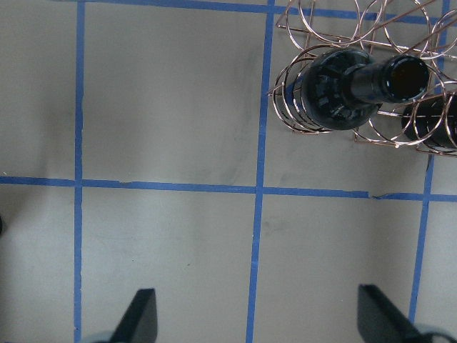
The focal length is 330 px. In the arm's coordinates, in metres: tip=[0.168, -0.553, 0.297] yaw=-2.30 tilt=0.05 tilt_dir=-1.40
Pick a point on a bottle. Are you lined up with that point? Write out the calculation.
Bottle: pixel (346, 87)
Spot straight below the gripper: (232, 203)
Error right in the image ~ 0.082 m
Error up in the image ~ 0.116 m
Image right, in the arm's axes = (cos(yaw), sin(yaw)) = (cos(-2.30), sin(-2.30)) = (-0.666, -0.746)
Image up, in the arm's axes = (-sin(yaw), cos(yaw)) = (0.746, -0.666)
Move = error right * image right + error up * image up = 0.082 * (-0.666, -0.746) + 0.116 * (0.746, -0.666) = (0.032, -0.138) m
New position = tip + move = (0.168, -0.553) + (0.032, -0.138) = (0.200, -0.691) m
Length of the move = sqrt(0.032**2 + (-0.138)**2) = 0.142 m
Lined up (within 0.02 m)? 0.142 >= 0.02, so no
